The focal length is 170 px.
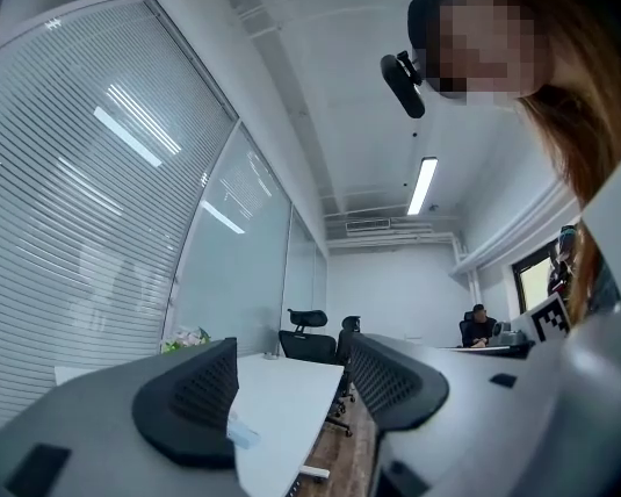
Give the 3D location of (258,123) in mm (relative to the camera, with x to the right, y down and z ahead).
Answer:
(-439, -1108, 1299)

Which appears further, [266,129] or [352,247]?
[352,247]

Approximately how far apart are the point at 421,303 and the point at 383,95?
367.1cm

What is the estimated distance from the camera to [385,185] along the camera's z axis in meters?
3.04

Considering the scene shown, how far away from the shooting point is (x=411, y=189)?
3.09m

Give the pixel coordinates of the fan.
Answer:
(245, 432)

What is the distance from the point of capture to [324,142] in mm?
2270

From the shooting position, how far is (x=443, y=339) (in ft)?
9.55

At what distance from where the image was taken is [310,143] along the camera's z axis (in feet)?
7.96

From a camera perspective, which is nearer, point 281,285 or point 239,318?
point 239,318

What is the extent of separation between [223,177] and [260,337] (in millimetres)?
1140

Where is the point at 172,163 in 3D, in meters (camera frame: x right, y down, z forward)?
(-0.612, -0.389, 0.596)

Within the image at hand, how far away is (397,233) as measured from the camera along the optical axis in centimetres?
353.8

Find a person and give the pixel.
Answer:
(477,321)

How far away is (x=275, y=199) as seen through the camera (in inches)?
63.83

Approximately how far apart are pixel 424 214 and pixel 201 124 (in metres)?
4.17

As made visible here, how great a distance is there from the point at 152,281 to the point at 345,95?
250.6 cm

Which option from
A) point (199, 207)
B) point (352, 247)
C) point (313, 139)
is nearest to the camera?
point (199, 207)

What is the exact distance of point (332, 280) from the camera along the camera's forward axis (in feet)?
12.76
